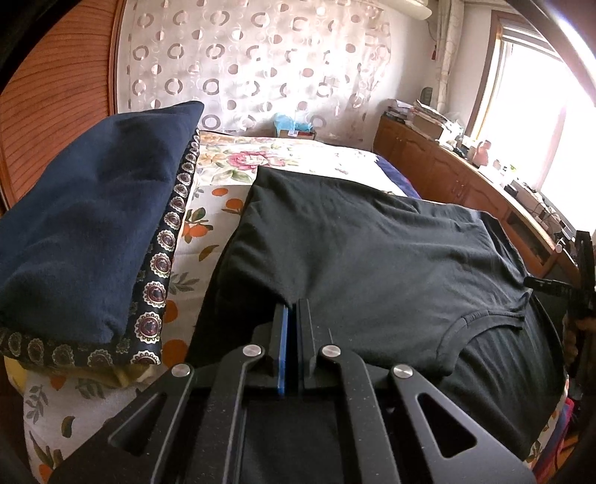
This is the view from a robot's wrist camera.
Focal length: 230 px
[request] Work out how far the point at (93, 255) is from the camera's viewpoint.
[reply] approximately 7.3 centimetres
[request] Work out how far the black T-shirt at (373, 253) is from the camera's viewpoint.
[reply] approximately 22.2 centimetres
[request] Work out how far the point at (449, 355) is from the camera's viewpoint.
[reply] approximately 14.3 centimetres
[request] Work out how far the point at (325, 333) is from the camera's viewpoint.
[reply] approximately 9.8 centimetres
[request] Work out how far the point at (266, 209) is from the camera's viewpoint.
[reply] approximately 22.0 centimetres
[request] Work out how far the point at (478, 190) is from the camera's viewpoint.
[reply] approximately 102.3 centimetres
